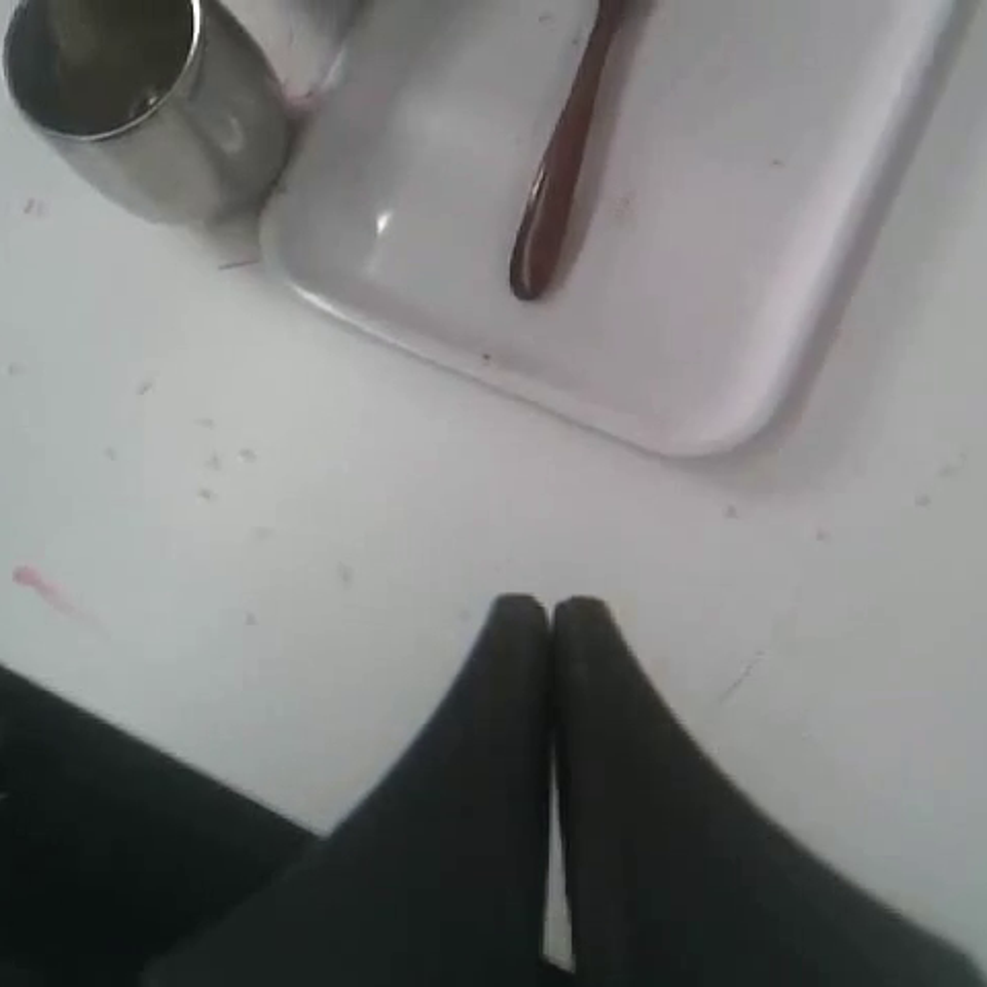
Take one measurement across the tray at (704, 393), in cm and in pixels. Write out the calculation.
Physical size ≈ 21.1 cm
Edges: (353, 38), (859, 251)
Apparent size = √((859 − 353)² + (251 − 38)²) = 549 px
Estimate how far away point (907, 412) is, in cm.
33.4
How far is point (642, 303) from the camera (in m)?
0.36
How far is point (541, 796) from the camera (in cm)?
9.0
